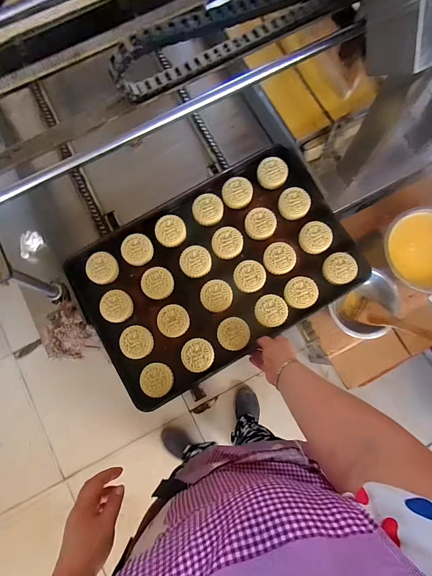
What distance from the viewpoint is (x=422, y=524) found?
184 millimetres

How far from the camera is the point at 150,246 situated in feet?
2.283

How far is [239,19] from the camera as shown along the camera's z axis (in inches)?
20.07

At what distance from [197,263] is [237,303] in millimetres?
128

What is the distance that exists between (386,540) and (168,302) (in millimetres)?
544

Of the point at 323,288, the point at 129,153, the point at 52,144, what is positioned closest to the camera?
the point at 52,144

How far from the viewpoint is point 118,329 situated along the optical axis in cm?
64.7

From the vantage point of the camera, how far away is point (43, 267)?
2.512 ft

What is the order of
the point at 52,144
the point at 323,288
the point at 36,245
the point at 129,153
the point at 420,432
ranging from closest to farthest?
the point at 52,144, the point at 323,288, the point at 36,245, the point at 129,153, the point at 420,432

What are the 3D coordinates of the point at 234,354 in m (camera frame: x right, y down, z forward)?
(0.040, 0.149, 0.643)

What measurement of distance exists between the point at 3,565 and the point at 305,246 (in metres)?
1.782

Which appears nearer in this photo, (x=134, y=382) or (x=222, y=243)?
(x=134, y=382)

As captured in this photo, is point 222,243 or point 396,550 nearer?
point 396,550

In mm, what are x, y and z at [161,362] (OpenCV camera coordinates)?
(-120, 166, 636)

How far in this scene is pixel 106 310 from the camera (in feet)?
2.143

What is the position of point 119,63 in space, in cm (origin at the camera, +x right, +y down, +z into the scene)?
(-15.3, -35.4, 49.1)

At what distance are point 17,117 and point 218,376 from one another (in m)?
1.150

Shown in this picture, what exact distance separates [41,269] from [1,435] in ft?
3.167

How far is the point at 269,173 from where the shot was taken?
722 mm

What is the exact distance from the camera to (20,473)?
48.88 inches

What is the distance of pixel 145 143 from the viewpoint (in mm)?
817

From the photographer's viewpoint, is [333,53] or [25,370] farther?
[25,370]

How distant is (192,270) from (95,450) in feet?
3.993
